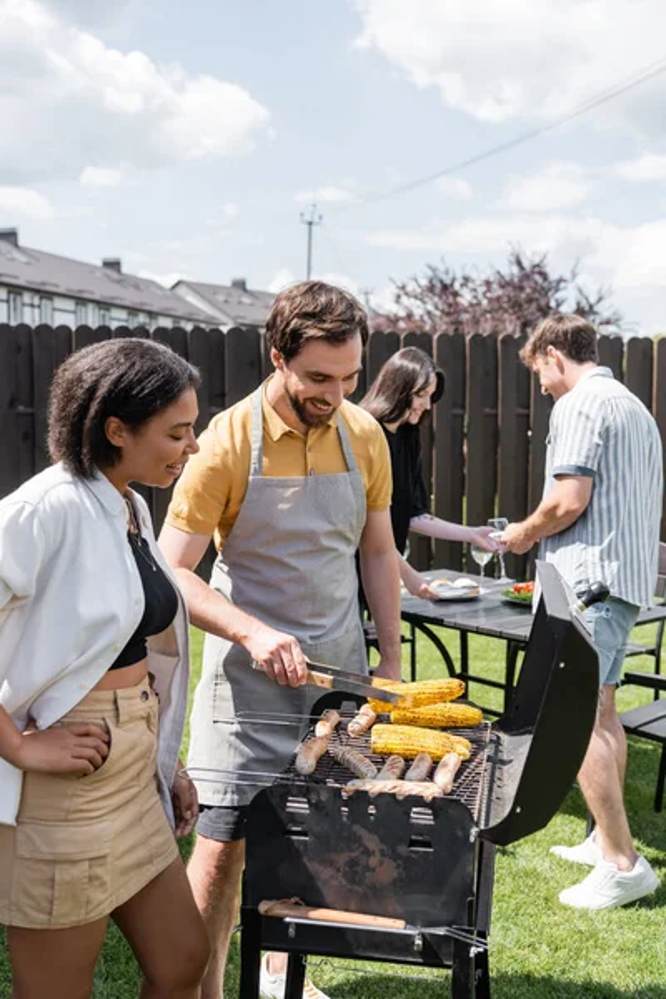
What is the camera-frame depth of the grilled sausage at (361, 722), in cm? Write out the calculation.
Opposite edges: (372, 708), (350, 737)
Physical size parallel to the image plane ≈ 9.4 cm
Apparent size = √((372 - 350)² + (737 - 708)²) = 36 px
Focal length ≈ 1010 px
Depth = focal length × physical size / apparent size = 1010 × 9.4 / 36 = 263.7 cm
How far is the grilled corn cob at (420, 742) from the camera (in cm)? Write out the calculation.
Opposite edges: (370, 737), (470, 751)
Physical size parallel to the image plane ≈ 24.0 cm
Apparent size = √((470 - 370)² + (751 - 737)²) = 101 px
Depth = focal length × physical size / apparent size = 1010 × 24.0 / 101 = 240.0 cm
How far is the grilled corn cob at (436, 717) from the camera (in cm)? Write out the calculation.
Opposite edges: (389, 715), (483, 715)
Physical size parallel to the image plane ≈ 23.8 cm
Apparent size = 483 - 389 = 94 px
Depth = focal length × physical size / apparent size = 1010 × 23.8 / 94 = 255.7 cm
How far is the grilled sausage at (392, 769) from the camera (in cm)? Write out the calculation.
Opposite edges: (375, 779), (403, 759)
Physical size parallel to the image plane ≈ 7.8 cm
Apparent size = √((403 - 375)² + (779 - 759)²) = 34 px
Depth = focal length × physical size / apparent size = 1010 × 7.8 / 34 = 231.7 cm
